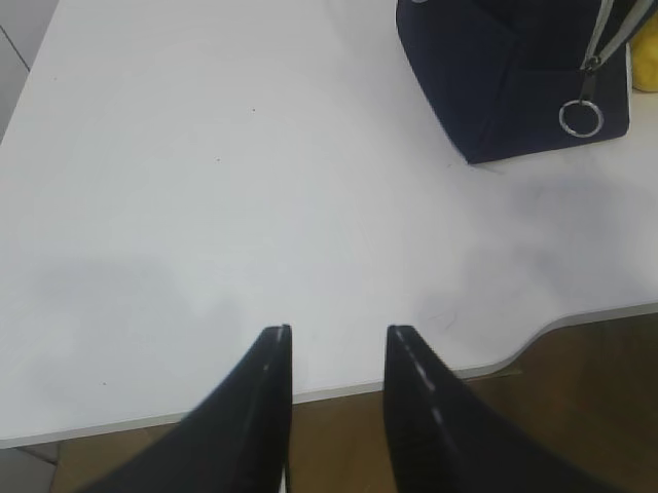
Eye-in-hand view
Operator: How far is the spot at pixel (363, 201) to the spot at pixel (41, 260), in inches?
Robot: 10.1 in
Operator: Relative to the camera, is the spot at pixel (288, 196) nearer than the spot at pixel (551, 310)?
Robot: No
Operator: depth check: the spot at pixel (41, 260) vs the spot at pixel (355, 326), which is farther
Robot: The spot at pixel (41, 260)
